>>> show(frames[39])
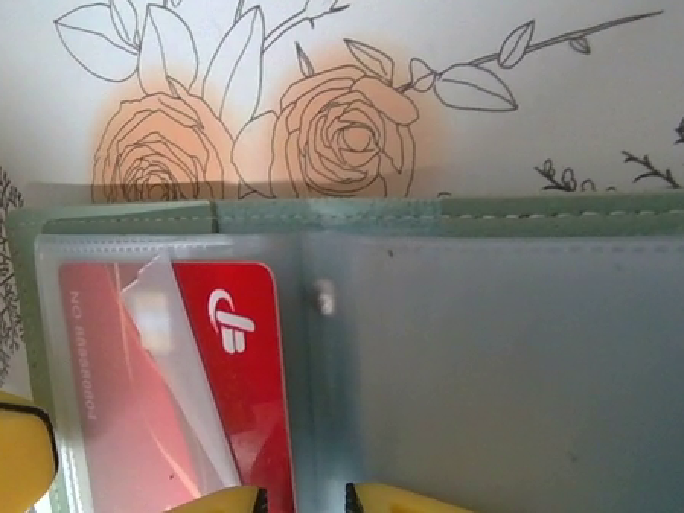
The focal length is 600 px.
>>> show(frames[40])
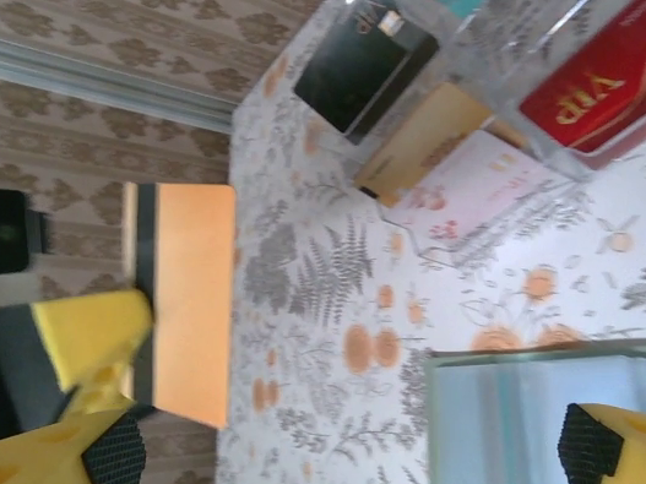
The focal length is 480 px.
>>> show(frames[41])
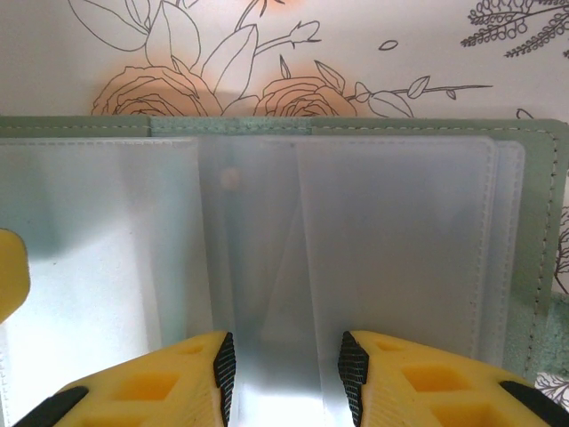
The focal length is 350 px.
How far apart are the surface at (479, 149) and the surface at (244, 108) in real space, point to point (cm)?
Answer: ~5.7 centimeters
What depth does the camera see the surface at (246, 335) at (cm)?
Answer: ~9.2 centimeters
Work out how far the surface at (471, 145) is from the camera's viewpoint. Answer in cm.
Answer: ~7.5 centimeters
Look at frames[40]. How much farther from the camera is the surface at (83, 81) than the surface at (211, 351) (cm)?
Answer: ~55.9 centimeters
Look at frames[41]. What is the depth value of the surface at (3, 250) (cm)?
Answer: ~6.8 centimeters
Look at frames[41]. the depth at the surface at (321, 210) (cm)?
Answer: ~8.2 centimeters
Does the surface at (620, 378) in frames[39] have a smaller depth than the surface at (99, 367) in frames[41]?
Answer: yes
